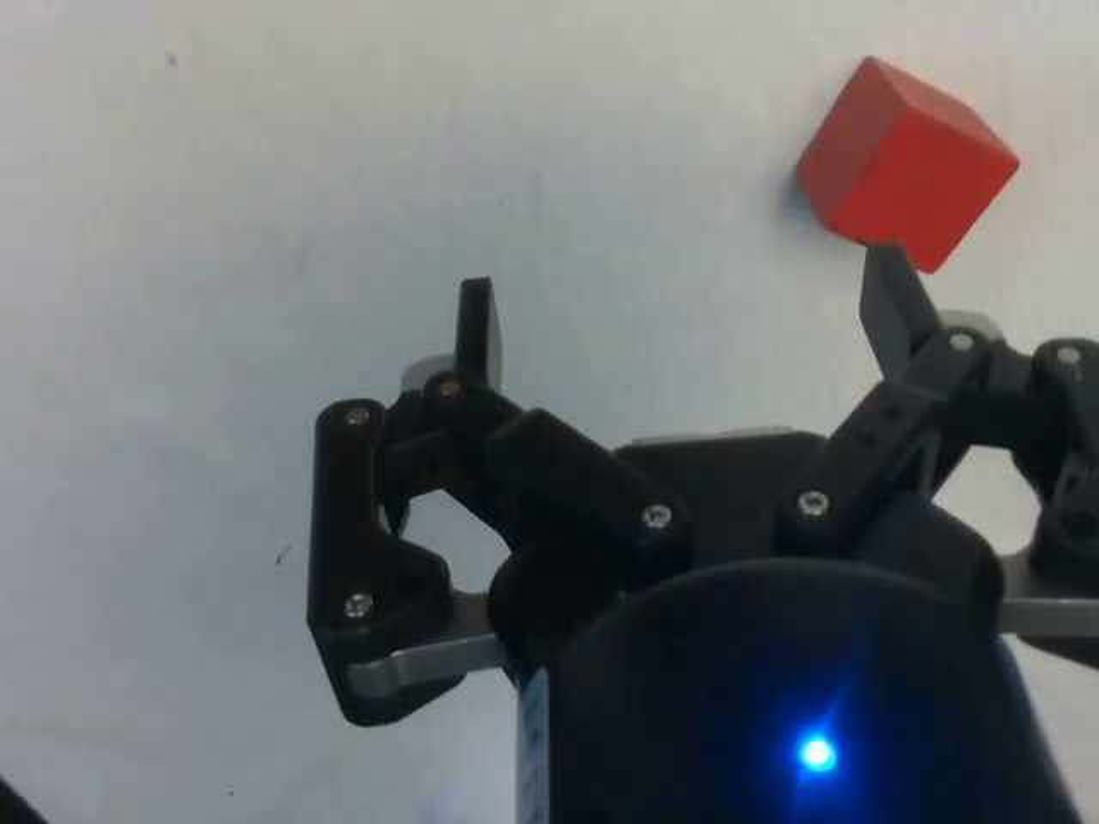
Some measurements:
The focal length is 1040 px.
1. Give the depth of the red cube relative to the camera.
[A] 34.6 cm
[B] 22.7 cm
A
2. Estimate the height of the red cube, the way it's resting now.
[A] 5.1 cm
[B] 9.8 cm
A
